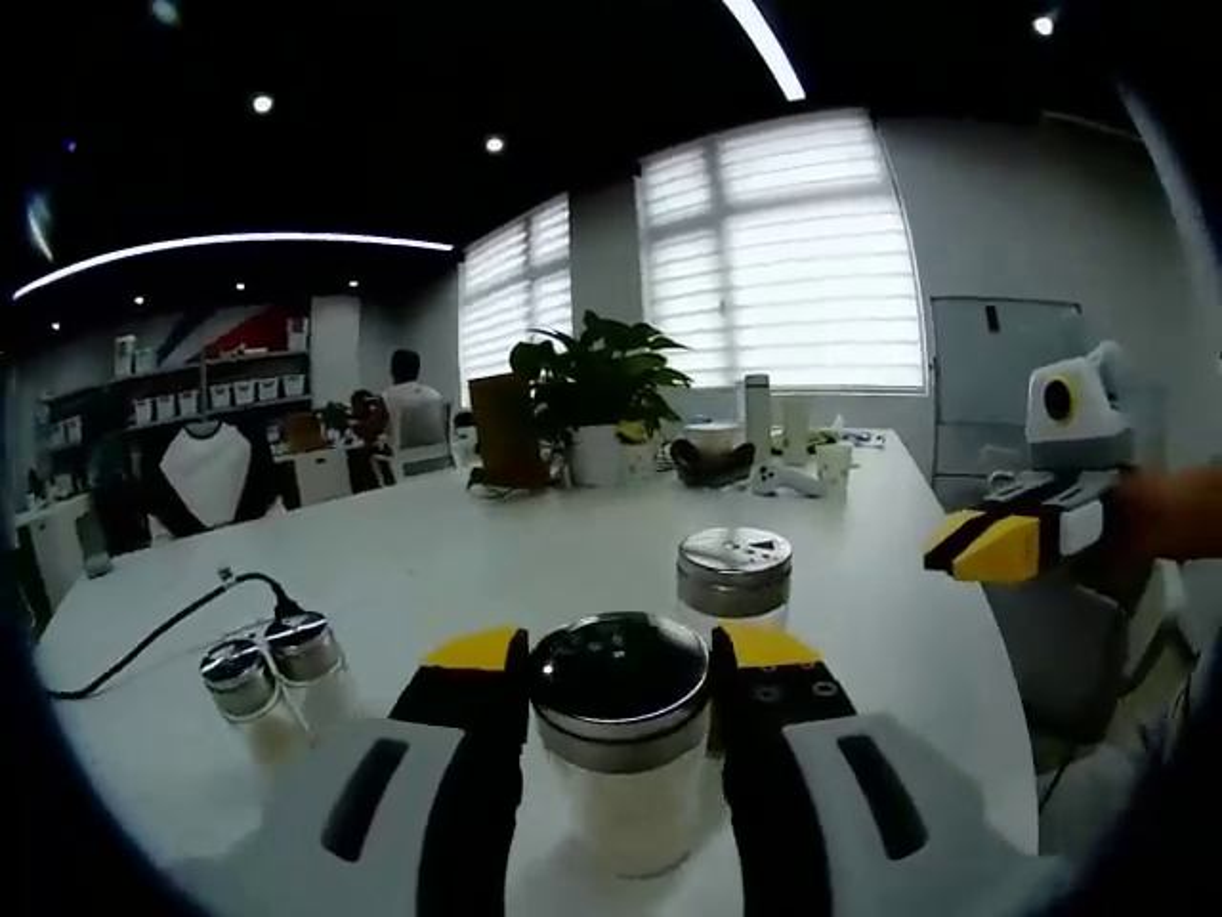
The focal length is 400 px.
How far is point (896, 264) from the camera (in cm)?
157.6
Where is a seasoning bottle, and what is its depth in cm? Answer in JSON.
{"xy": [308, 658], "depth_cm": 13.8}
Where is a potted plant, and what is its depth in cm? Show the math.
Location: (596, 383)
Edge pixels: (539, 422), (669, 365)
Size in pixels = √((669 - 539)² + (422 - 365)²) = 142 px
True size ≈ 28.8 cm
Depth = focal length × true size / size in pixels = 400 × 28.8 / 142 = 81.1 cm
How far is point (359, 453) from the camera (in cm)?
236.9
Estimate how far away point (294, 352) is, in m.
3.331
